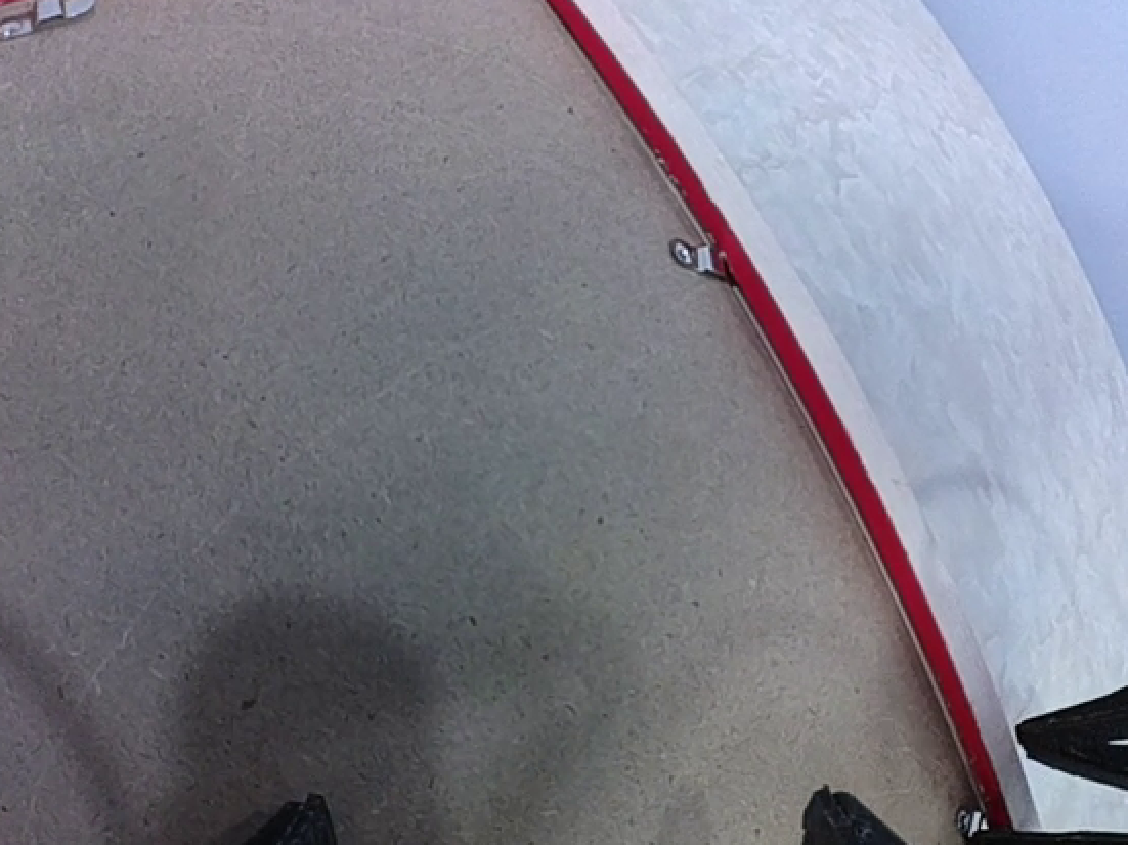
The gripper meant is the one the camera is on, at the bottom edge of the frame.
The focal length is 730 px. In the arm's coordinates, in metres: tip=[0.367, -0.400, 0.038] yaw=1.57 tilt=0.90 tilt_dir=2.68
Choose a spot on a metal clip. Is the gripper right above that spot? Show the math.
Metal clip: pixel (19, 25)
Spot straight below the gripper: (504, 822)
Offset right in the picture ~ -0.117 m
Offset up in the picture ~ 0.142 m
Picture right, in the arm's axes = (cos(yaw), sin(yaw)) = (cos(1.57), sin(1.57)) = (0.001, 1.000)
Picture up, in the arm's axes = (-sin(yaw), cos(yaw)) = (-1.000, 0.001)
Move = offset right * picture right + offset up * picture up = -0.117 * (0.001, 1.000) + 0.142 * (-1.000, 0.001) = (-0.142, -0.117) m
Target = tip + move = (0.367, -0.400) + (-0.142, -0.117) = (0.225, -0.517) m
Length of the move = sqrt((-0.142)**2 + (-0.117)**2) = 0.184 m
Lined up (within 0.02 m)? 0.184 >= 0.02, so no
